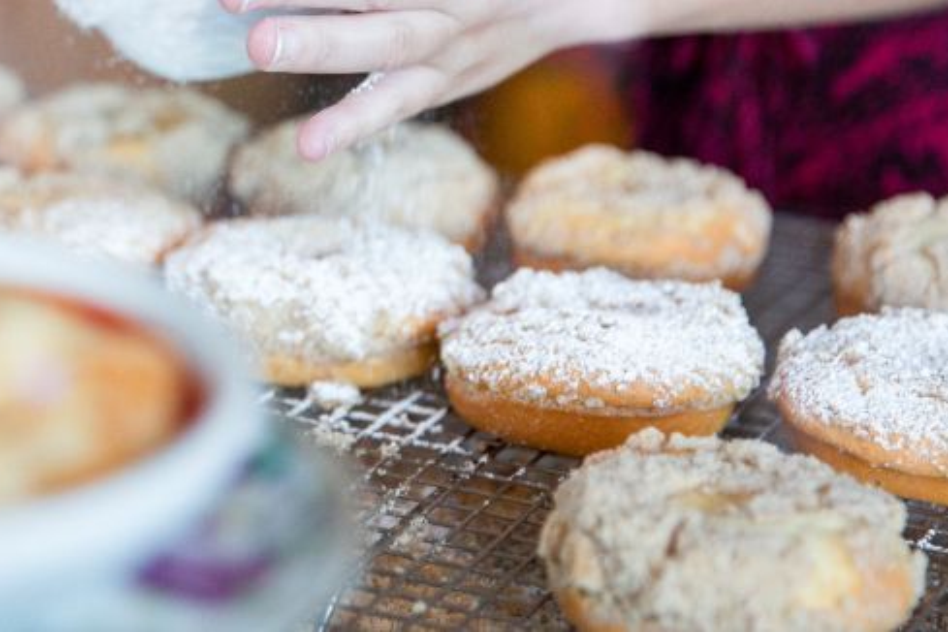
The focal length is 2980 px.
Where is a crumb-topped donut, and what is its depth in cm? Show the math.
Pixel: (598, 359)
Edge pixels: (442, 363), (760, 351)
Size in pixels = √((760 - 442)² + (363 - 351)²) = 318 px
Real size ≈ 8.8 cm
Distance from the camera = focal length × real size / size in pixels = 2980 × 8.8 / 318 = 82.5 cm
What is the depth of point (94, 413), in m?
0.546
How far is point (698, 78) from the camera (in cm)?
118.2
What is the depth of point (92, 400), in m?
0.548
